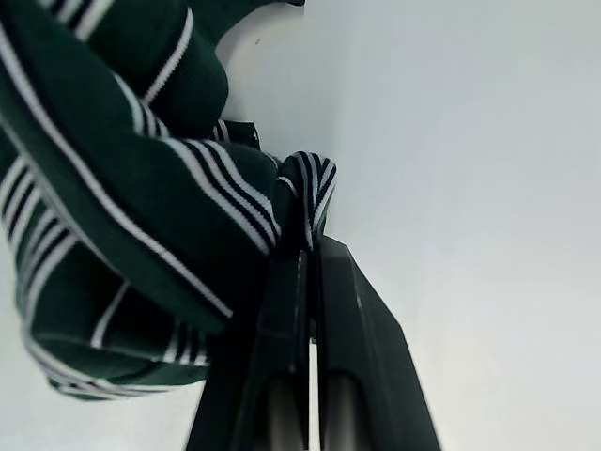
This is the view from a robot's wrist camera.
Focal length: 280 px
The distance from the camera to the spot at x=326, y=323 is 57 mm.
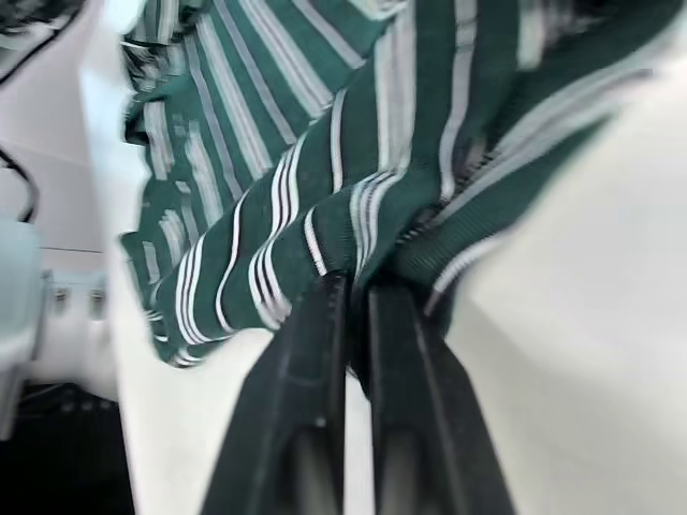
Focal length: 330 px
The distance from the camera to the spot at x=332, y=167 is 115 mm.
